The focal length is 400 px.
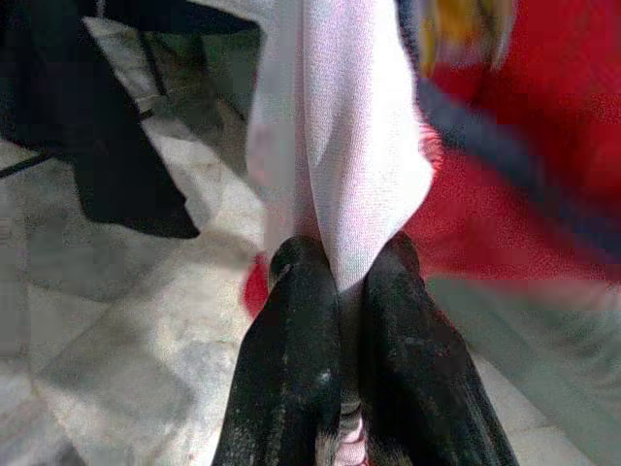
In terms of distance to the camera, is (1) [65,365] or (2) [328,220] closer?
(2) [328,220]

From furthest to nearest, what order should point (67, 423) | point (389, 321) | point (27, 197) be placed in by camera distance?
point (27, 197), point (67, 423), point (389, 321)

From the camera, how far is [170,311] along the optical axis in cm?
75.6

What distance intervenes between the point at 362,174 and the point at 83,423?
76.4 cm

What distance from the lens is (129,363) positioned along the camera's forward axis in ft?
2.292

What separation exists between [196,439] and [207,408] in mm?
50

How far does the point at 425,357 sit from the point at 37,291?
0.896m

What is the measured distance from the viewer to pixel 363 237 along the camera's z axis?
74 mm

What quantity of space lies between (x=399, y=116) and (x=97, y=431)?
760 mm

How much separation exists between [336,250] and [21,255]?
935 millimetres

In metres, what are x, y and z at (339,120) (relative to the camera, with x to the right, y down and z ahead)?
(0.005, -0.021, 0.073)

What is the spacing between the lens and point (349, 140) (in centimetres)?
7.3

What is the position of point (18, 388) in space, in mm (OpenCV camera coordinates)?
(-494, 264, 661)

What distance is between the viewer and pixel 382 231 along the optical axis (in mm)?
75

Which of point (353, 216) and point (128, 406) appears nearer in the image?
point (353, 216)

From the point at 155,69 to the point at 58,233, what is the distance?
0.441 metres

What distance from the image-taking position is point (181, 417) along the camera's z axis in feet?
2.196

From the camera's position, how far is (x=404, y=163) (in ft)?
0.256

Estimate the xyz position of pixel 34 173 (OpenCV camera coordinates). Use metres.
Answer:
(-0.617, -0.130, 0.869)

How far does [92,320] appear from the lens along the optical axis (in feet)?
2.403

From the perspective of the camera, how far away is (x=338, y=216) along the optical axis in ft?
0.243

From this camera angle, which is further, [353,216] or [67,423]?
[67,423]

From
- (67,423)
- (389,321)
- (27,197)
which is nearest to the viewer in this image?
(389,321)
